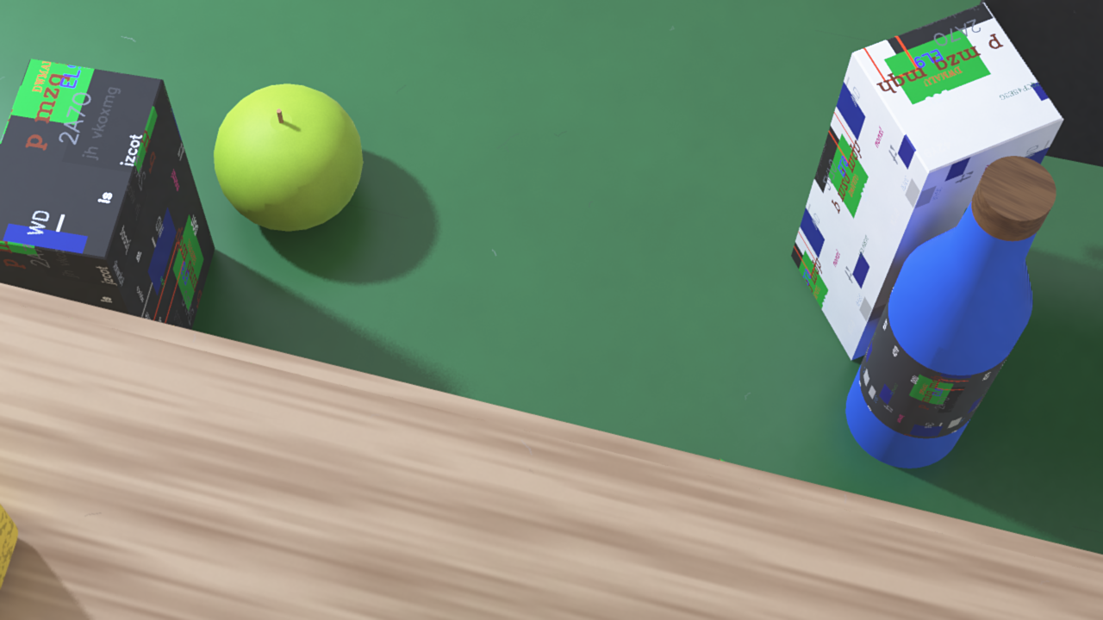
Prompt: Is the box at <101, 195> less than 2000 mm away from where the picture was taken?
Response: yes

Prompt: Tell me how much more distant the spot at <631, 430> is than the bottle at <951, 321>. Measure in mm. Number only.
Response: 140

Prompt: Let me know whether the spot at <111, 298> is farther from the camera than 490 mm.
Response: yes

Prompt: depth from camera for the spot at <5, 25>
Measure in mm. Number only.
Response: 1019

